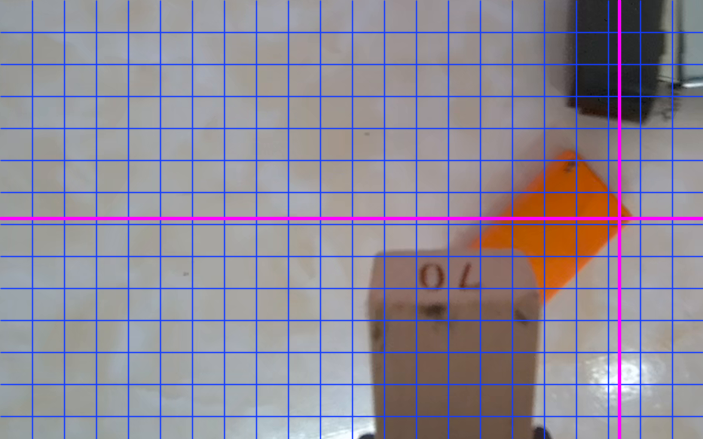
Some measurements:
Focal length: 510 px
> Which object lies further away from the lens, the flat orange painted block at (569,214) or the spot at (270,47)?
The spot at (270,47) is further away.
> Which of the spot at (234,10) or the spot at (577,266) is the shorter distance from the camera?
The spot at (577,266) is in front.
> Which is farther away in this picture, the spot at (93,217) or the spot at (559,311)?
The spot at (93,217).
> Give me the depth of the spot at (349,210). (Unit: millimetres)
Close to 186 mm.
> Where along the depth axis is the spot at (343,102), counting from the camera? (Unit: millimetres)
The camera is 180 mm from the spot at (343,102).
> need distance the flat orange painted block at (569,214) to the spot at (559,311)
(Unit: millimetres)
It's about 37 mm.
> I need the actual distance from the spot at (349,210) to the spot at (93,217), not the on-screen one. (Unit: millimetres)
Estimated: 97 mm.
